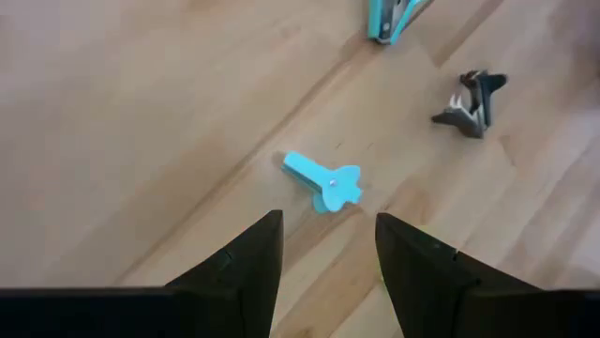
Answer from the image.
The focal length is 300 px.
3D distance between the point at (118,156) and the point at (271,21):
144 millimeters
viewer distance to the point at (514,198):
310 millimeters
the point at (358,134) camera range:
253 millimeters
the point at (357,279) depth beyond the point at (131,198):
56 millimeters
the point at (118,156) depth:
198 millimeters
the point at (271,21) depth from viewpoint:
227 millimeters
distance from camera to the point at (415,224):
274 millimeters
d(the point at (415,224), the point at (514,198)):
123 millimeters
